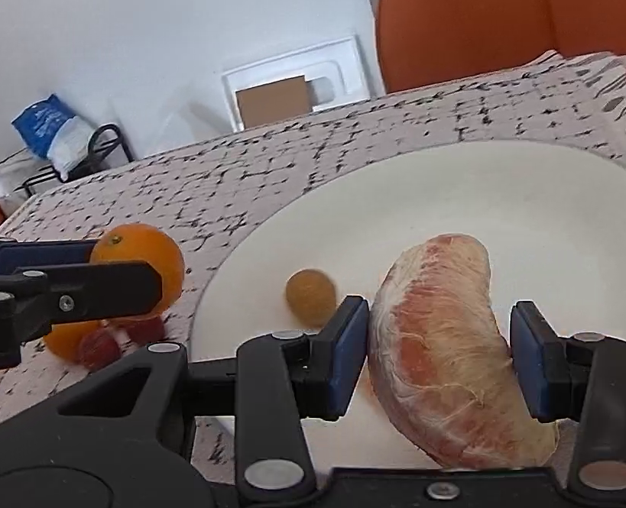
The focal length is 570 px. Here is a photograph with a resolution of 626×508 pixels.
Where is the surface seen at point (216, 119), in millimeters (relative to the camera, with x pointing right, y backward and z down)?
(-341, -1911, -448)

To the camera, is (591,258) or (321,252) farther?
(321,252)

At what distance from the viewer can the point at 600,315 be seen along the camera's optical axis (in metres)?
0.198

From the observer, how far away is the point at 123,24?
1.784 metres

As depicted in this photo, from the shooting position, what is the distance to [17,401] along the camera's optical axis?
31.6 centimetres

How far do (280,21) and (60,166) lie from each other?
36.49 inches

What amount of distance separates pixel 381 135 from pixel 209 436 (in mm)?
271

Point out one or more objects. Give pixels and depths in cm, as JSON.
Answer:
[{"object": "peeled pink grapefruit segment", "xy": [446, 342], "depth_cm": 12.0}, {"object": "plate", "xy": [580, 205], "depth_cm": 24.1}, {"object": "small yellow round fruit", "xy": [311, 294], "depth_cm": 26.2}, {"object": "orange", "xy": [139, 254], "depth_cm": 20.2}]

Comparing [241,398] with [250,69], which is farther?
[250,69]

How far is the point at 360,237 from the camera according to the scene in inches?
11.92

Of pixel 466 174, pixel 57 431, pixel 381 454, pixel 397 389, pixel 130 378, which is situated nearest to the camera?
pixel 57 431

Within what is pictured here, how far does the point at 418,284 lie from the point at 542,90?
32.8 centimetres

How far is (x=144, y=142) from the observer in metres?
2.025

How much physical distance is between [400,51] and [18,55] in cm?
186.5

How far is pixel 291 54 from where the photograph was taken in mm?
1718

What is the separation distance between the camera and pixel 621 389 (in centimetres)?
7.2

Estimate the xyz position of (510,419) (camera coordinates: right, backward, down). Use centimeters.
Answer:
(3.9, -10.9, 3.5)

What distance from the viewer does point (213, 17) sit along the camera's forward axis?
1712 millimetres
